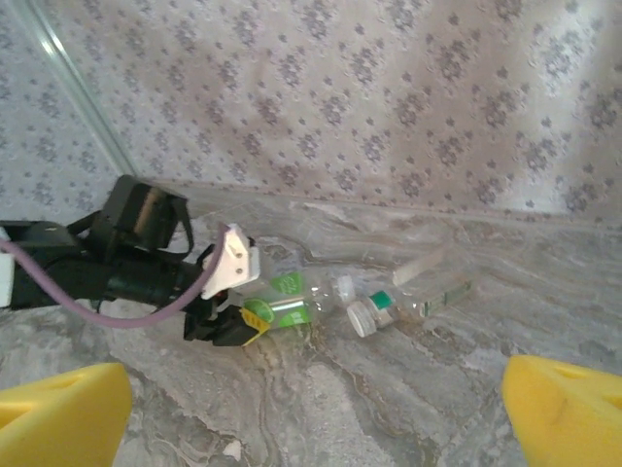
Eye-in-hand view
Operator: What's the depth to the surface at (123, 161)? Measure in millimetres.
Robot: 878
Operator: Out of the surface at (68, 206) and the loose bottle seen at (389, 305), which is closer in?
Robot: loose bottle seen at (389, 305)
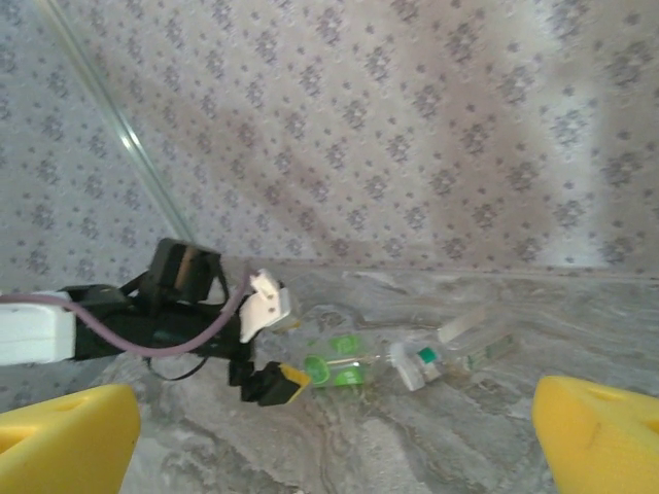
Operator: What's the depth to the surface at (523, 19)? Measure in millimetres.
Robot: 463
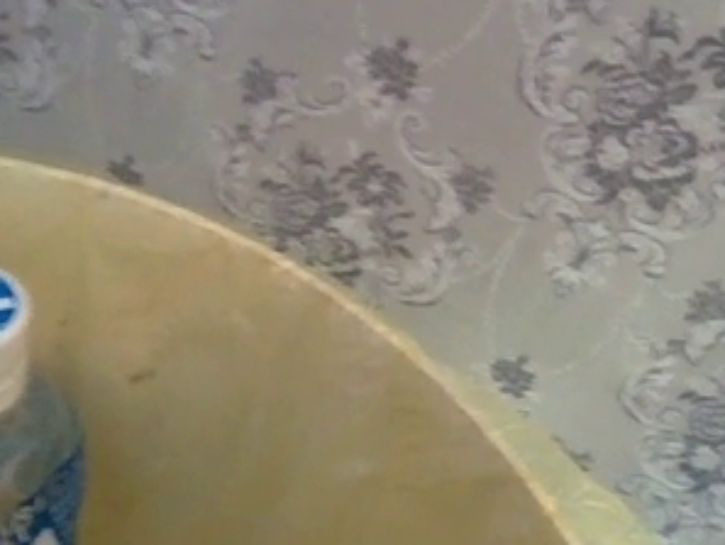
Operator: What's the depth to the surface at (289, 279)? Measure in millimetres.
Robot: 210
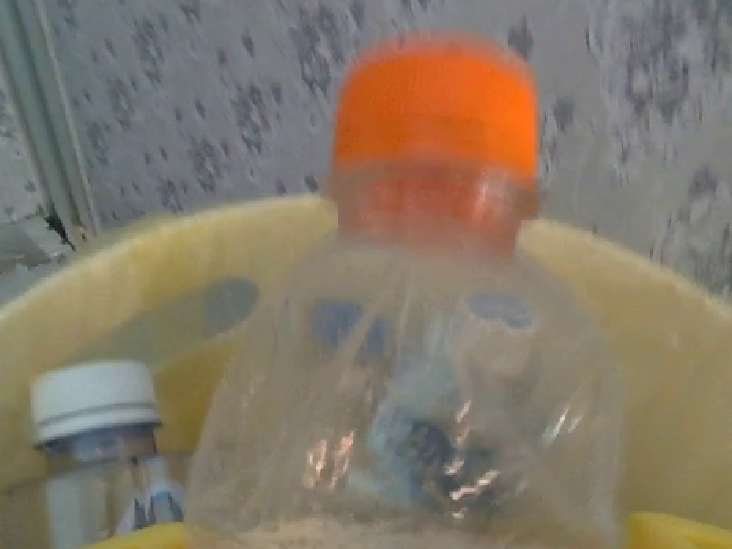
Operator: What's the depth to the orange-label bottle seen at (410, 456)? Measure in millimetres.
Robot: 74
